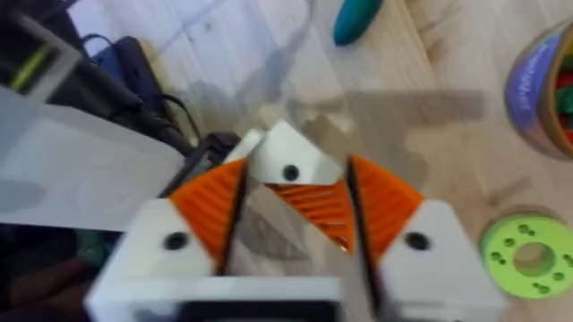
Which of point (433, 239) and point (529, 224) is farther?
point (529, 224)

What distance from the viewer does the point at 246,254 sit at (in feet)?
1.353

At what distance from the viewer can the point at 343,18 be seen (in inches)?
12.63

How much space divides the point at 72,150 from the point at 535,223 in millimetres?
383

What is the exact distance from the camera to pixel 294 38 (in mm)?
362

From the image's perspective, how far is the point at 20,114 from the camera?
5.08 inches

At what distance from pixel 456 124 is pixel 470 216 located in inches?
3.93

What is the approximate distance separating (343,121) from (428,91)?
0.302 ft

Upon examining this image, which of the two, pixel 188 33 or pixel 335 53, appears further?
pixel 188 33

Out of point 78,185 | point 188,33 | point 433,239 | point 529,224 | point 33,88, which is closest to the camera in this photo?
point 433,239

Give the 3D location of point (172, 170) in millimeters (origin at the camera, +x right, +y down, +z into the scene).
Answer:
(-69, 8, 193)

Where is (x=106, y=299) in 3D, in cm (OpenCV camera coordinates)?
(-6.2, 4.8, 11.1)

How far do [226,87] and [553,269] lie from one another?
1.283 feet

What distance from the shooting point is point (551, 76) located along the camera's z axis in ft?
0.756

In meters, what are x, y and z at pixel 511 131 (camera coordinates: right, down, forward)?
(0.222, -0.025, 0.328)

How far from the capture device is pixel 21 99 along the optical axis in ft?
0.419

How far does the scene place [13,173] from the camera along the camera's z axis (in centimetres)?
13.6

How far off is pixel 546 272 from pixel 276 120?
1.041 feet

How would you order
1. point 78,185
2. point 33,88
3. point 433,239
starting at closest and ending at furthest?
point 433,239, point 33,88, point 78,185

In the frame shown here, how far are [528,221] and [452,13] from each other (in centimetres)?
21.7

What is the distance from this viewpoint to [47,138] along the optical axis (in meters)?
0.140

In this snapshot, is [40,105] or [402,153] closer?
[40,105]

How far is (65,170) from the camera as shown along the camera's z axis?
0.150 m
